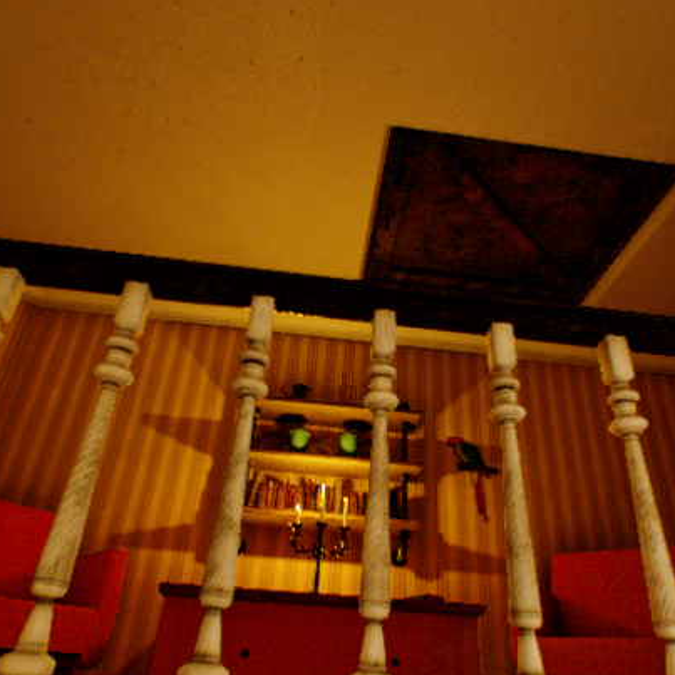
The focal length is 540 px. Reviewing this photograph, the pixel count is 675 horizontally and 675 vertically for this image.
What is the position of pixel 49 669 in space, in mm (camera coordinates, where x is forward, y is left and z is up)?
(988, 557, -644)

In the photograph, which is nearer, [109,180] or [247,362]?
[247,362]

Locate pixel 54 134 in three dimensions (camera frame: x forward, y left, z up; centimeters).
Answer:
(360, 177, 124)

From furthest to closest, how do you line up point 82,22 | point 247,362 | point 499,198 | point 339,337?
point 339,337 → point 499,198 → point 82,22 → point 247,362

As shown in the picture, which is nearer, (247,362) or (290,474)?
(247,362)

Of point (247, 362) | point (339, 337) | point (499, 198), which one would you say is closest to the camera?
point (247, 362)

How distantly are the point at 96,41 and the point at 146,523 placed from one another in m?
2.98

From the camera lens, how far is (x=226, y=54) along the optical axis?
3095 mm

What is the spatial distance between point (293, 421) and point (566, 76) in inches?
115

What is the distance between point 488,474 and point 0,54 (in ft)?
13.7

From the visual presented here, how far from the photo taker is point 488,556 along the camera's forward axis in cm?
384

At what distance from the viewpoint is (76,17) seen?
301cm

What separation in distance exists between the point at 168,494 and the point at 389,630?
2069 mm

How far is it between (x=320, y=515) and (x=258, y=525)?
781 mm

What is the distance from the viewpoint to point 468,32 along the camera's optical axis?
2.90 metres

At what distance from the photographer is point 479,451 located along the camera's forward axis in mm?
4325

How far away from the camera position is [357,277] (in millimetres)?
4474

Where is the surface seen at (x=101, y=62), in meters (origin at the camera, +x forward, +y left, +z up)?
(3.19, 1.29, 1.48)

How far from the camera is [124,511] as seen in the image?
3825 mm

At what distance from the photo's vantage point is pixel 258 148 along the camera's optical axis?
11.7ft

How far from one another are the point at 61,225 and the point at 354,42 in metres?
2.60

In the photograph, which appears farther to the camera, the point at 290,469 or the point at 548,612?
the point at 290,469

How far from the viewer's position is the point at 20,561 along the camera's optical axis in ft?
10.4
